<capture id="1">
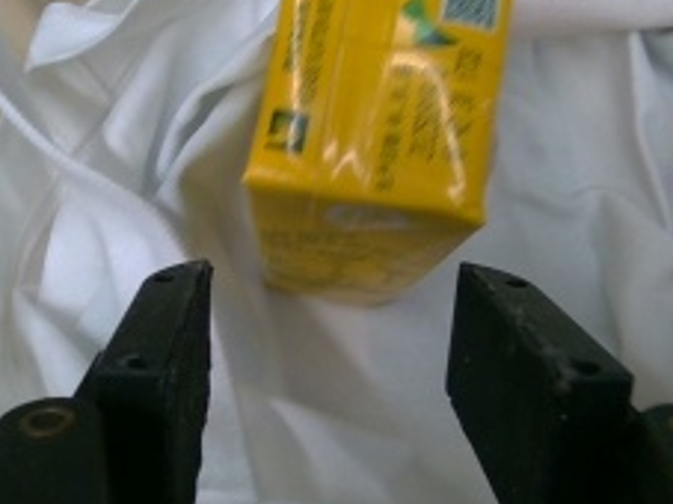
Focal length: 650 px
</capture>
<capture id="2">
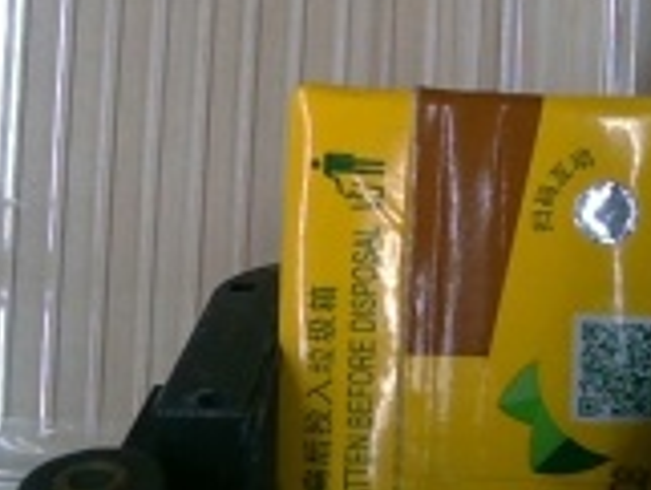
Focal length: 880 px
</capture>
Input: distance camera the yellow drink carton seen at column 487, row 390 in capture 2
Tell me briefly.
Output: Approximately 3.1in.
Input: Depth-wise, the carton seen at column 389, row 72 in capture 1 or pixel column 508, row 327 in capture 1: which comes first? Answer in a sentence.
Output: I'd say pixel column 508, row 327 in capture 1.
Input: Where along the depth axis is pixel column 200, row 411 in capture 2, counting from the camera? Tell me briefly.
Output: About 2.8in from the camera.
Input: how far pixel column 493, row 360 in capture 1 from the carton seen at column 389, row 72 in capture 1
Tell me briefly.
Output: ~2.0in
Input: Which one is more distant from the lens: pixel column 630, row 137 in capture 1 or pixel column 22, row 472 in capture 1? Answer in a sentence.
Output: Pixel column 630, row 137 in capture 1 is farther.
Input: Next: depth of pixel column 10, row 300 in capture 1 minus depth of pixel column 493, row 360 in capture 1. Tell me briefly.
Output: 3.3in farther.
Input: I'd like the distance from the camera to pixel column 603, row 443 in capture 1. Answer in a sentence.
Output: Its depth is about 2.9in.
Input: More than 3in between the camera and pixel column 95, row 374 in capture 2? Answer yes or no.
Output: Yes.
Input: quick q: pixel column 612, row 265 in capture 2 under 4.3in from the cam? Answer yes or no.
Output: Yes.
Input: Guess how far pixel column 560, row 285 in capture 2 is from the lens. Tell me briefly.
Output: Looks like 3.2in.
